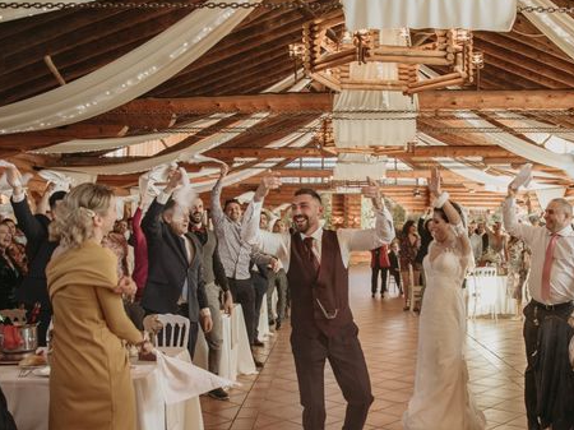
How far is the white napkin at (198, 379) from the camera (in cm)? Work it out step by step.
Endpoints: (159, 383), (233, 383)
Actual span ≈ 34.5 cm
Span in pixels = 233 − 159 = 74 px
Focal length ≈ 710 px
Depth = focal length × actual span / span in pixels = 710 × 34.5 / 74 = 331.0 cm
